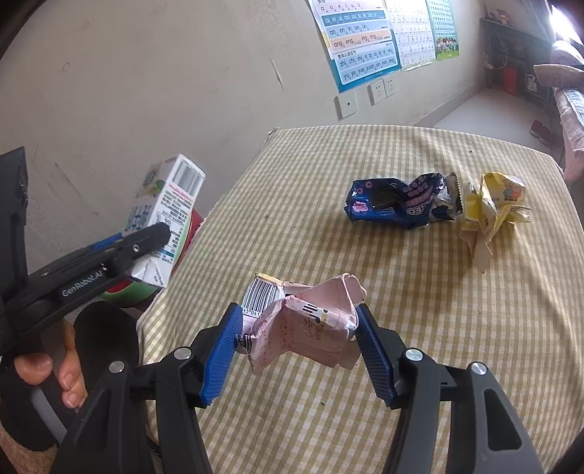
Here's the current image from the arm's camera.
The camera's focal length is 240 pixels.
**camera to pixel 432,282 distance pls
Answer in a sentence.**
Pixel 432,282 lies at roughly 17.7 centimetres from the camera.

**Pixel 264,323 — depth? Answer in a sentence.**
Pixel 264,323 sits 10.2 centimetres from the camera.

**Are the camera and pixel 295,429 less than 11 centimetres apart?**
No

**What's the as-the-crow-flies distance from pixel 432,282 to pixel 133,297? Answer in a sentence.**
Measured point to point, pixel 432,282 and pixel 133,297 are 36.4 centimetres apart.

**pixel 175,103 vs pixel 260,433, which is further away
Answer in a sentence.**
Of pixel 175,103 and pixel 260,433, the one with the larger depth is pixel 175,103.

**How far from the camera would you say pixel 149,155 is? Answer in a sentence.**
The image puts pixel 149,155 at a depth of 47.2 centimetres.

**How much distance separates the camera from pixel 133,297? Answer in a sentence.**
The camera is separated from pixel 133,297 by 27.2 centimetres.

